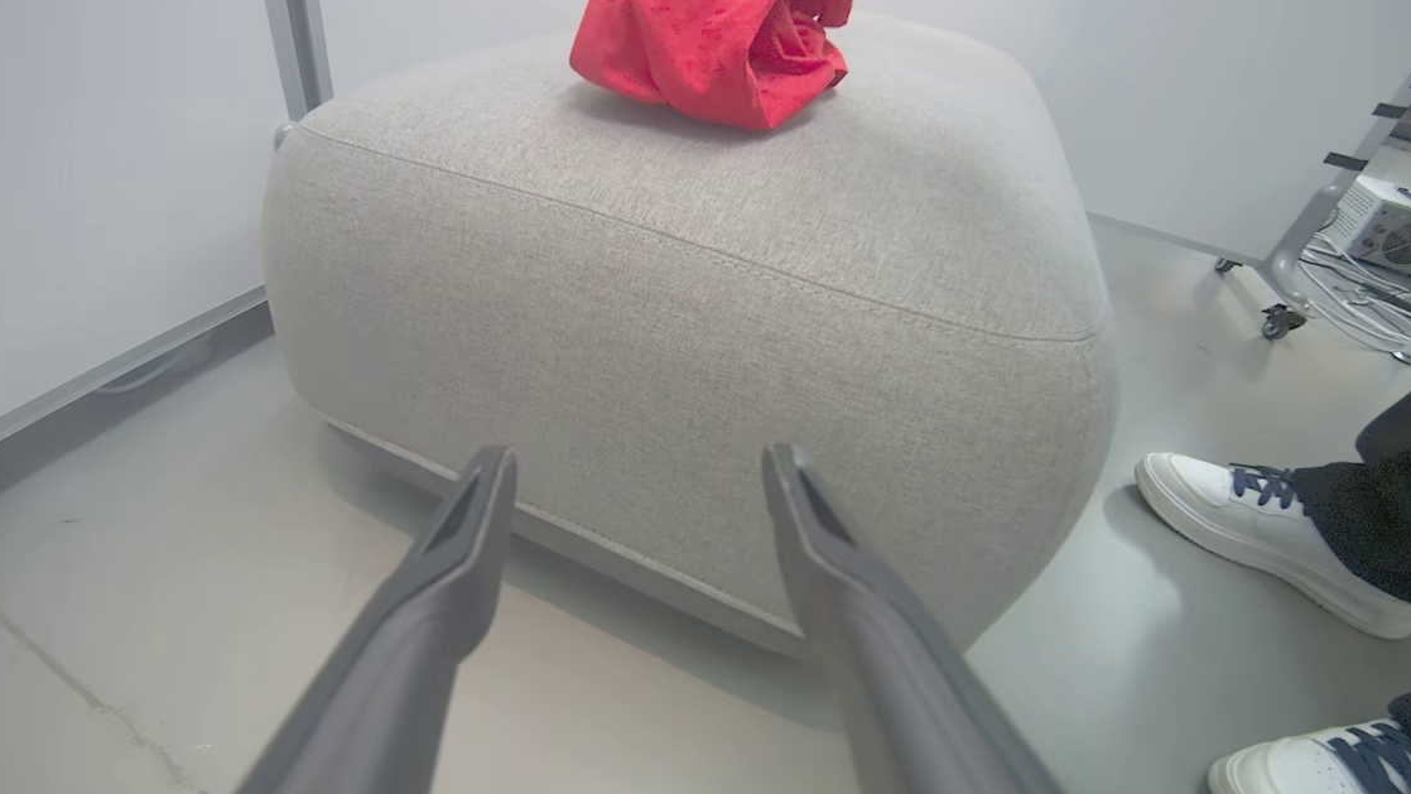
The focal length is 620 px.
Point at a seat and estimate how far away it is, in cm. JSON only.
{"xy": [664, 290], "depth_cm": 30.6}
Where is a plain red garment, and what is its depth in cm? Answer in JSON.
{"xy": [714, 25], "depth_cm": 32.0}
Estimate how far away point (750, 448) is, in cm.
31.5
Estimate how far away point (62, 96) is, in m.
0.457
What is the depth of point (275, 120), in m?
0.638
